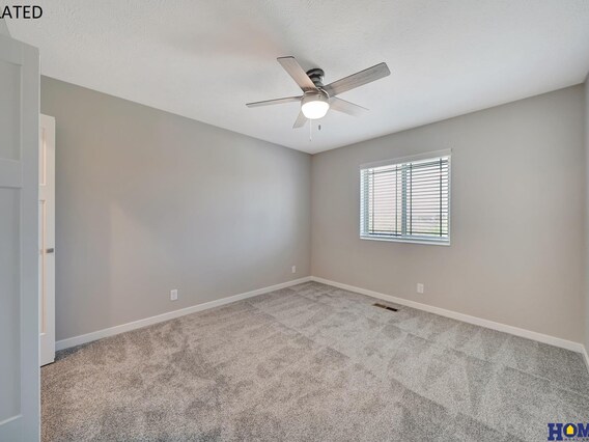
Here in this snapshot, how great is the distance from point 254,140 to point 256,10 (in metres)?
2.34

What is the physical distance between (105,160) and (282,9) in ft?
7.07

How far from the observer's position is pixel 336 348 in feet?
7.70

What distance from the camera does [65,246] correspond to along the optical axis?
7.16ft

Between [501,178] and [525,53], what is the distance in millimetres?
1272

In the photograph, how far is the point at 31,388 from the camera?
0.94m

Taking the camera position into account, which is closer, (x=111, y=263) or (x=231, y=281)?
(x=111, y=263)

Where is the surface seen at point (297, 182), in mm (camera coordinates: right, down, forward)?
(30, -709, 4500)

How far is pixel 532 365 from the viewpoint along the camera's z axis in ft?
7.08

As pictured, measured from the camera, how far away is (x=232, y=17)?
1.51 meters

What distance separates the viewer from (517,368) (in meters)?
2.11

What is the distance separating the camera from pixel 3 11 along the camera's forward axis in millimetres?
1408

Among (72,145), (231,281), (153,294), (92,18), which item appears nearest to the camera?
(92,18)

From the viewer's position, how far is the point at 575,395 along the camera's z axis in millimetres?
1804

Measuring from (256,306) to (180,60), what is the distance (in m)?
2.85

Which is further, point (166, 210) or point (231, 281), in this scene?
point (231, 281)

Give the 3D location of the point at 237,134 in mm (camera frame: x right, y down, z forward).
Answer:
(-836, -1262, 3551)

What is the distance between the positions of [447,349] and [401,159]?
2.35 m

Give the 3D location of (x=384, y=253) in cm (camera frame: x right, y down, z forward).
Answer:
(132, 49, 375)

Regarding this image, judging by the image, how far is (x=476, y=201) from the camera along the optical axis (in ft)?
9.65

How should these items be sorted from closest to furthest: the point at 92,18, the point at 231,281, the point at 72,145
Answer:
the point at 92,18, the point at 72,145, the point at 231,281

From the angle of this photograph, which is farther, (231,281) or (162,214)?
(231,281)

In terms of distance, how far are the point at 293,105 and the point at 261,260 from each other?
232cm
